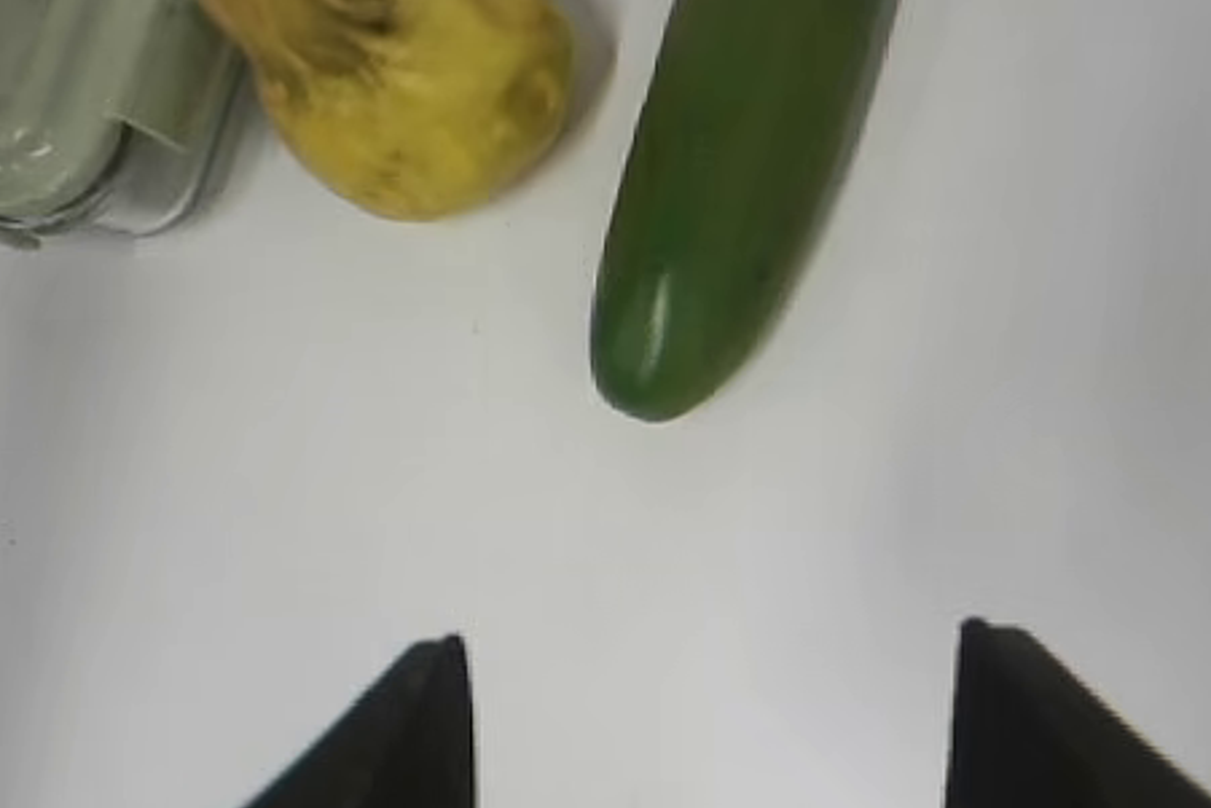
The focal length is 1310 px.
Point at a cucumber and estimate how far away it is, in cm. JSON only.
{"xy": [755, 114], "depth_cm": 29.2}
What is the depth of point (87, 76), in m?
0.314
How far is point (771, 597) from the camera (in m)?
0.308
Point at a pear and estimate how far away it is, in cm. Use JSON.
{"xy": [406, 71], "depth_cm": 29.0}
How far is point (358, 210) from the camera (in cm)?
35.5
